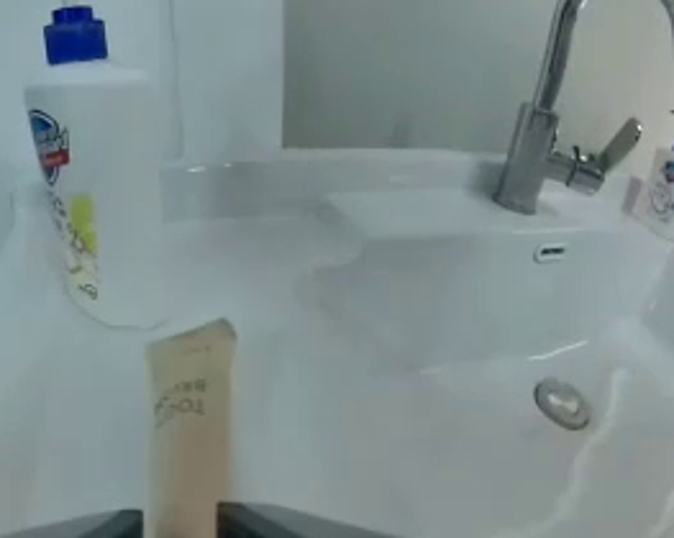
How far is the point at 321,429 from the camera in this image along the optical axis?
0.179 meters

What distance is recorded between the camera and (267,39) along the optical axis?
0.319 m

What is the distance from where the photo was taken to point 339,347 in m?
0.237

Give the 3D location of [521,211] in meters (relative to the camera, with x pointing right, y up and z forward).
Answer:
(0.202, 0.063, 0.441)

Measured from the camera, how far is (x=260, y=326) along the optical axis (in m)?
0.230

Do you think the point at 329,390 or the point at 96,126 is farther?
the point at 329,390

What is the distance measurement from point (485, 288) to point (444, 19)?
402mm

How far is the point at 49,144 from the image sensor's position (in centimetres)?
14.6

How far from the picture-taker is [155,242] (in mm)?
188

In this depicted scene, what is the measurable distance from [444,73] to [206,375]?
0.582m

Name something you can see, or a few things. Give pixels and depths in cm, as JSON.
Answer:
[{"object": "tube", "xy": [190, 508], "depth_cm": 12.0}]

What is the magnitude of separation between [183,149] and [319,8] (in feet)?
0.957

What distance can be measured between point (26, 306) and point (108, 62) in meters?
0.150

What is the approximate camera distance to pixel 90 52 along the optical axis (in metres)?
0.143

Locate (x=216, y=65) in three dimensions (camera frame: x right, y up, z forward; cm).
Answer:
(-9.2, 18.0, 31.0)

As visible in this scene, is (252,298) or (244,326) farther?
(252,298)

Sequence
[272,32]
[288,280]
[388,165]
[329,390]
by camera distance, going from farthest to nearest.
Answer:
[388,165] → [272,32] → [288,280] → [329,390]

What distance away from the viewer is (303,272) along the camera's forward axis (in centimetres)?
29.5
